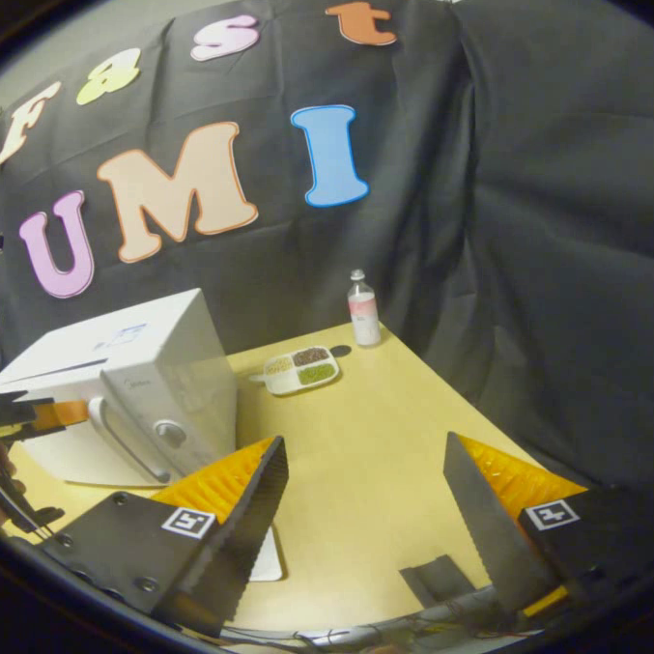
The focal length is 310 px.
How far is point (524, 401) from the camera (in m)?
0.828
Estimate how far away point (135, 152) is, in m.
0.501
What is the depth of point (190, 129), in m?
0.527
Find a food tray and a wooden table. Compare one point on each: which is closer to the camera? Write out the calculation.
Food tray: at (300, 368), depth: about 66.0 cm
Wooden table: at (368, 461), depth: about 40.6 cm
Compare the depths: 40.6 < 66.0
Answer: wooden table
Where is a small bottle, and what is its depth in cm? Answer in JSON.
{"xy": [363, 309], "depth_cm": 67.2}
